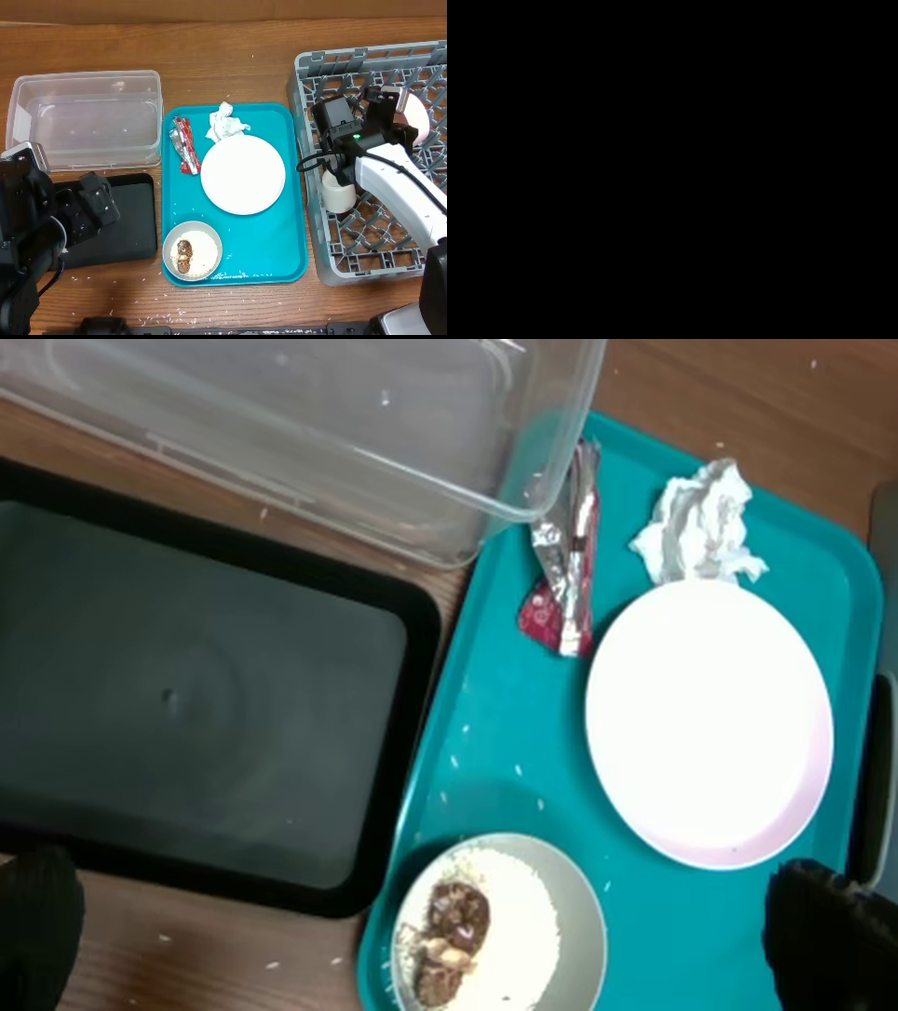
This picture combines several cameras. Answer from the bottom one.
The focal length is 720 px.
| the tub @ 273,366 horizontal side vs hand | left |
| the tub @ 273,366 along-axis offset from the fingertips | 407mm |
